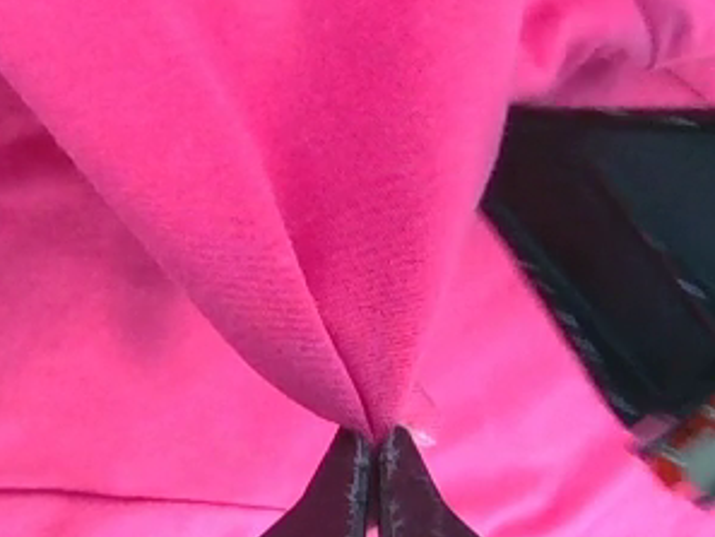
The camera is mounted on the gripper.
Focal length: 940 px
### Find the depth of the spot at pixel (631,256). Measure in inches. Round it. Just the number.
7

### Depth-wise, which is further back, the spot at pixel (528,30) or the spot at pixel (545,441)?
spot at pixel (545,441)

### The spot at pixel (270,311) — depth (inches)? Round it. Just the number.
6

### Between the spot at pixel (396,403) and the spot at pixel (44,138), which is further from where the shot was taken?
spot at pixel (44,138)

### Determine the distance from the spot at pixel (513,131) to the spot at pixel (270,311). Measure in inches. Round it. Just the number.
3

### how far is it the spot at pixel (545,441) to the spot at pixel (631,256)
Measure in inches. Round it. Just the number.
5

### Camera distance of the spot at pixel (513,131) (inches)? Round it. Just the number.
8

